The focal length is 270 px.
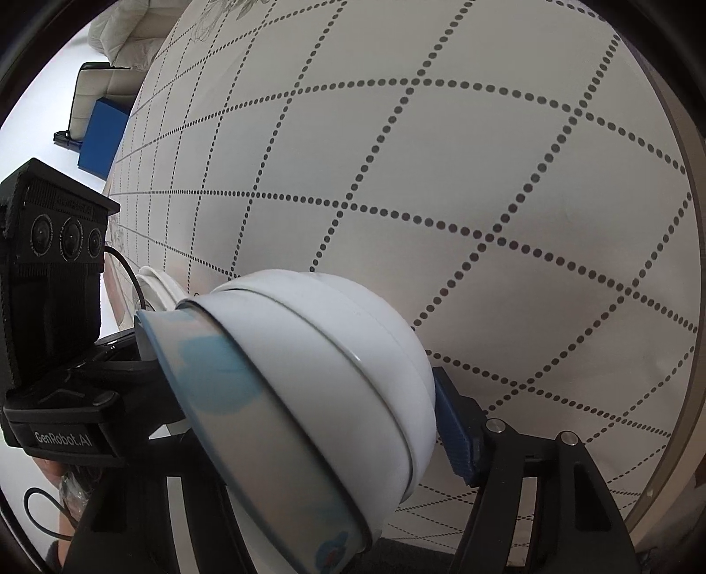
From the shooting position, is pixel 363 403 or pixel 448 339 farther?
pixel 448 339

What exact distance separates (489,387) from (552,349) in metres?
0.029

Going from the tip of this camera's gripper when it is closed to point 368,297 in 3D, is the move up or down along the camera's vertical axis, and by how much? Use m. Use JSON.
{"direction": "up", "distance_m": 0.037}

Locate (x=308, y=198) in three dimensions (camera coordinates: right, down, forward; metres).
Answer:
(-0.018, -0.042, 0.107)

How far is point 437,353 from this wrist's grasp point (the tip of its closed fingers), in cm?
4.6

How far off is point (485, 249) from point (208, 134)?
0.533 ft

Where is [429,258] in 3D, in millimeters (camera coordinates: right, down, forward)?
(27, -14, 90)

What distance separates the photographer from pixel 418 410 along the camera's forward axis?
0.078 meters

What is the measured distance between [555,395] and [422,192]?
3.58 inches

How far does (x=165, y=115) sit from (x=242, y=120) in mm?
121

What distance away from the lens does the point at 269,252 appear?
0.131 metres

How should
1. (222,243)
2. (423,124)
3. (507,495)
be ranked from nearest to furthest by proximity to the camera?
(507,495)
(423,124)
(222,243)

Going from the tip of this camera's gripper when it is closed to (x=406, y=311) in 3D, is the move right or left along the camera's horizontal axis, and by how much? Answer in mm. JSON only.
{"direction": "right", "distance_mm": 20}

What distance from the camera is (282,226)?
0.120m

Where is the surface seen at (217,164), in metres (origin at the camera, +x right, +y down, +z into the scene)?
(-0.077, -0.078, 0.131)

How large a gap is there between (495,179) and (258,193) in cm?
10.5

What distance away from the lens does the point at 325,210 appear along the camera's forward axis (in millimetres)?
105

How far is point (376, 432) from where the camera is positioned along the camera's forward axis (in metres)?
0.066

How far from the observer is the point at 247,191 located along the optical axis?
0.409 ft

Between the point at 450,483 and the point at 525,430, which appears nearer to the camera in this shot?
the point at 525,430

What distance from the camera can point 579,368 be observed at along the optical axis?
0.230 ft

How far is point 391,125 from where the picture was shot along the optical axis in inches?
3.08

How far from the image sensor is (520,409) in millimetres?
87

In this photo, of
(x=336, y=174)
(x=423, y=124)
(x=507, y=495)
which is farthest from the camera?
(x=336, y=174)

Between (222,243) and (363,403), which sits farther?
(222,243)

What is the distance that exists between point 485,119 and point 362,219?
0.057 metres

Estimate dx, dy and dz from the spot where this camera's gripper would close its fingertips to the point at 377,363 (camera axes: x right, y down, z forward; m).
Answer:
(0.007, -0.019, -0.054)
